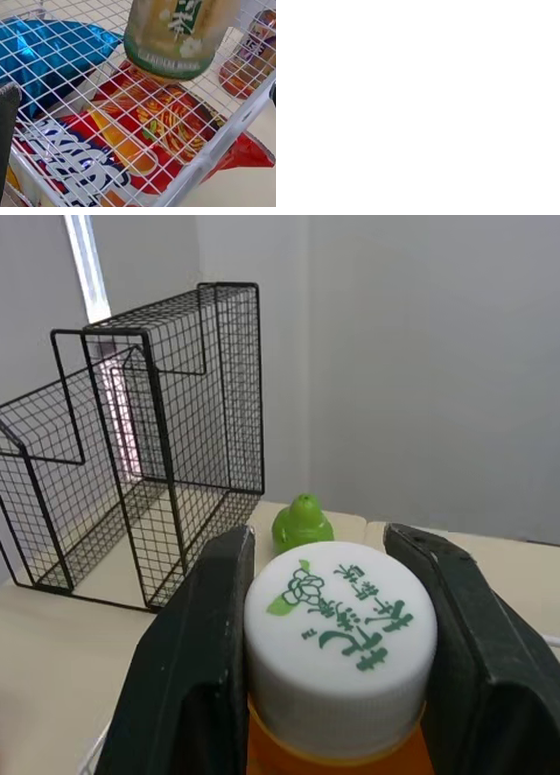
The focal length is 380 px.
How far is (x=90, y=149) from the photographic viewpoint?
272 mm

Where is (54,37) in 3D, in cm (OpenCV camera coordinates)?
(-7.2, -5.6, 31.4)

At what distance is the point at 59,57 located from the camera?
31.4cm

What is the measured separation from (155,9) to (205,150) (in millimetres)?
90

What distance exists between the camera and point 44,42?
308mm

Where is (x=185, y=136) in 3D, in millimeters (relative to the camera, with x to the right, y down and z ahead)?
(37, 25, 298)

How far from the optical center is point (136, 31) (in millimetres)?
229

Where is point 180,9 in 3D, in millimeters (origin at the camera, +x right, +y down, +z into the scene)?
(24, -52, 204)

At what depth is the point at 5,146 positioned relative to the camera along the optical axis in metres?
0.09

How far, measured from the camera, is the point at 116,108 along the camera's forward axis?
0.30 m

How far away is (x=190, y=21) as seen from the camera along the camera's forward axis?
209mm

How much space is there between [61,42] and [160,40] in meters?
0.13

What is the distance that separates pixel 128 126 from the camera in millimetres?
288

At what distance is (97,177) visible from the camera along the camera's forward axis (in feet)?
0.88

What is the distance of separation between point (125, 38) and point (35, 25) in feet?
0.35
